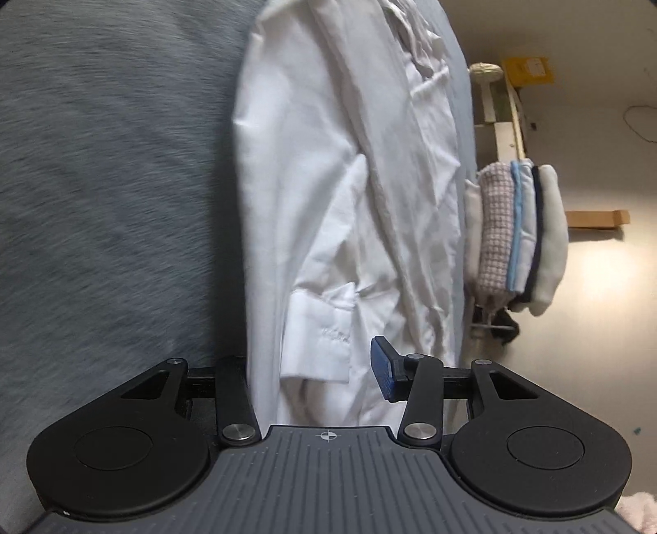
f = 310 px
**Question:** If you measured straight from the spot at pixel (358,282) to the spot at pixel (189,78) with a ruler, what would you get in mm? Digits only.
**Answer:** 158

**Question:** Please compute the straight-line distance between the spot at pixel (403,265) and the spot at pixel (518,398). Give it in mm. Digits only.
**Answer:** 194

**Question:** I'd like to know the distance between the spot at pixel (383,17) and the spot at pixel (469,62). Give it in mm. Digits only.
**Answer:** 1546

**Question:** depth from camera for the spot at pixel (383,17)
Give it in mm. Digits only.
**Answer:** 247

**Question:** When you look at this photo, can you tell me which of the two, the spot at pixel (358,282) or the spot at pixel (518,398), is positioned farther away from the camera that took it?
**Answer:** spot at pixel (358,282)

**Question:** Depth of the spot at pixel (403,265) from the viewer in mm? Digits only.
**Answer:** 259

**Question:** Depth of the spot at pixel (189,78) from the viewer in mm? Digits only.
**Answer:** 99

